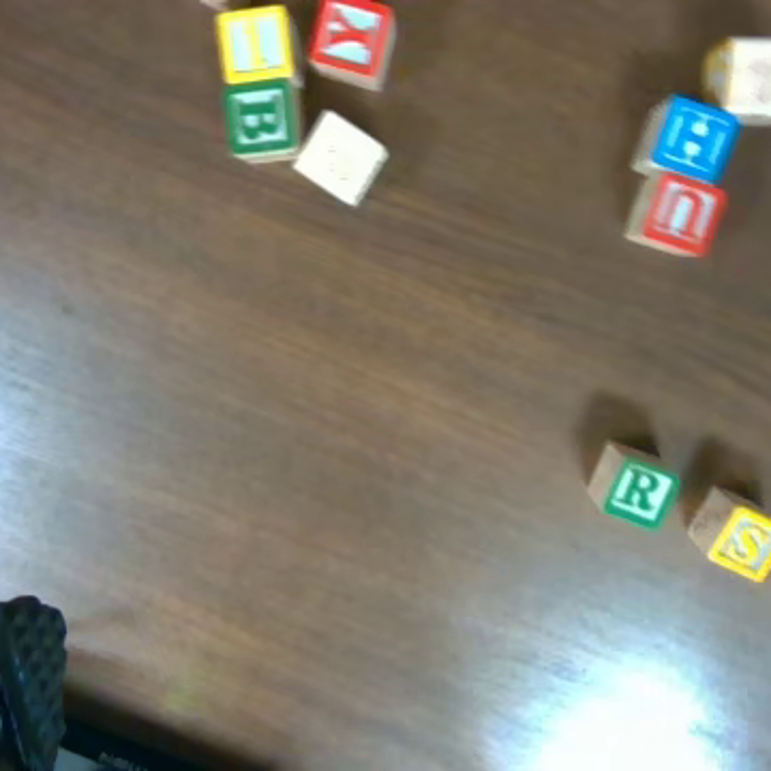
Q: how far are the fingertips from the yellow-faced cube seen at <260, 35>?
28.8 cm.
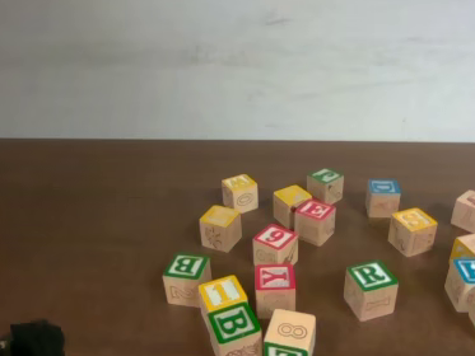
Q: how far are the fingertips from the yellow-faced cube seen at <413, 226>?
30.7 cm.
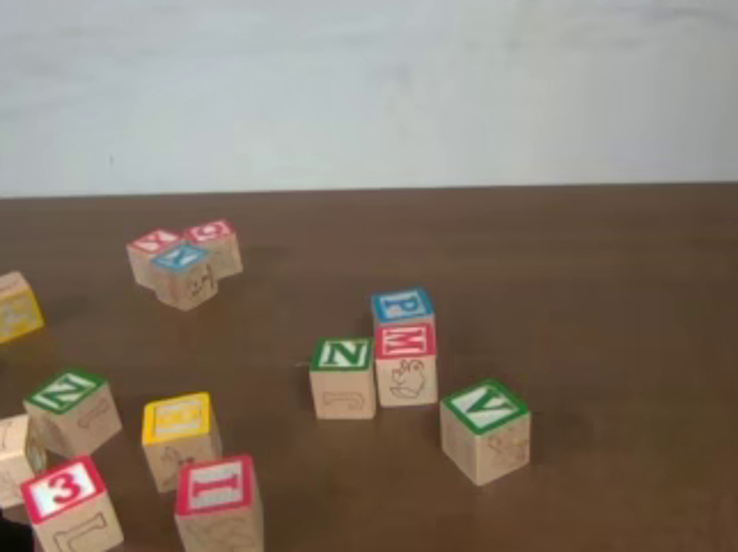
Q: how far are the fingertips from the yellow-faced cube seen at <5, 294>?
43.9 cm.
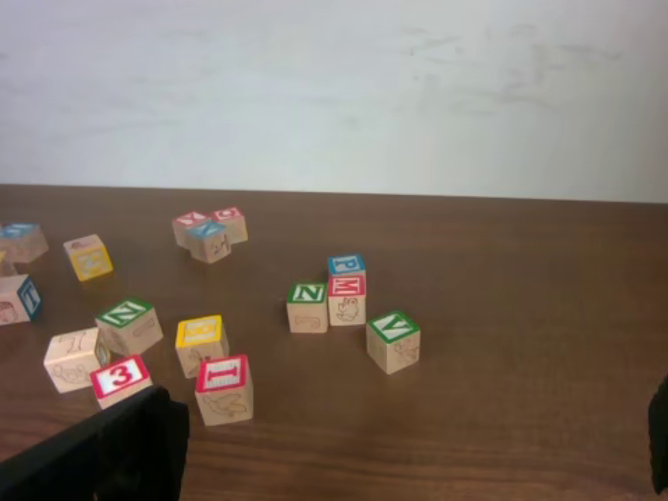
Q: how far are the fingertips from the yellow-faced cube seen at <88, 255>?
44.8 cm.
